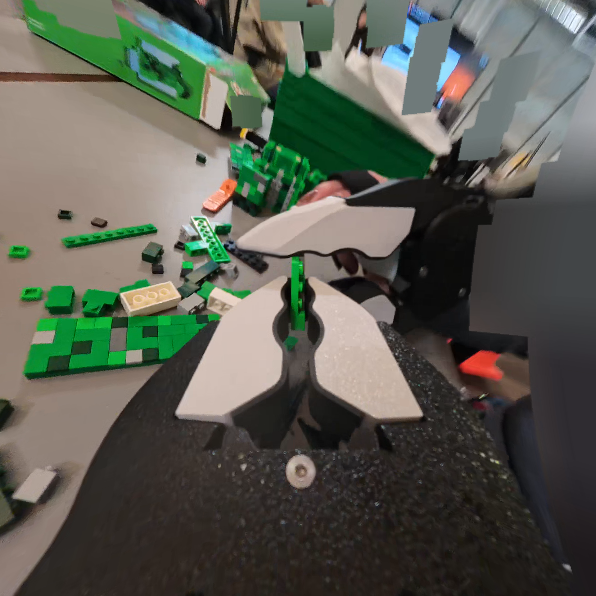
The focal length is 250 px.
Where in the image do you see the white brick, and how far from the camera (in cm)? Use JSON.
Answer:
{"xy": [150, 298], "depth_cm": 16.7}

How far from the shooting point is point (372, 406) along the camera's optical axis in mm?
66

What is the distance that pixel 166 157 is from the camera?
1.016ft

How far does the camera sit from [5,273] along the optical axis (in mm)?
150

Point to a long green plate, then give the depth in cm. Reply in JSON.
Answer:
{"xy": [109, 235], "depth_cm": 19.5}

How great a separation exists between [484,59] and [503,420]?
6.483 meters

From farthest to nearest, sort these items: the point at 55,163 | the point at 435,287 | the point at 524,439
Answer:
the point at 524,439, the point at 55,163, the point at 435,287

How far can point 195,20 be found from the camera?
2.279 metres

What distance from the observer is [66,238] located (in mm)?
176

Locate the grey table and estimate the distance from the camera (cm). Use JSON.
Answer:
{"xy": [97, 155], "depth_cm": 25.7}

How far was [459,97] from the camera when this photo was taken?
456.8cm

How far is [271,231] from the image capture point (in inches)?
4.69

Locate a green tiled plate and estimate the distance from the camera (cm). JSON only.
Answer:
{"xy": [106, 341], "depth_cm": 14.3}

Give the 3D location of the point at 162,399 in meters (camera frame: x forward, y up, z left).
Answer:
(0.067, -0.027, 0.036)

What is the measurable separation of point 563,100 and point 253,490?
706.6cm

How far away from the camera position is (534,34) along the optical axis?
419.4 centimetres

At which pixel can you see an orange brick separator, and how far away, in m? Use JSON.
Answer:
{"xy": [219, 195], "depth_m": 0.295}

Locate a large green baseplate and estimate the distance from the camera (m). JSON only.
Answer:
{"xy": [338, 129], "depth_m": 0.419}

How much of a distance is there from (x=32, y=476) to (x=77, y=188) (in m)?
0.221

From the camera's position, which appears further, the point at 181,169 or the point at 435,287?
the point at 181,169

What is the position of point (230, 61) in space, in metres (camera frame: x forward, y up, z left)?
(0.468, 0.442, 0.127)

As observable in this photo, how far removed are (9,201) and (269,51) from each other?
2.059 meters

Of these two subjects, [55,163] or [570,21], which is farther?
[570,21]
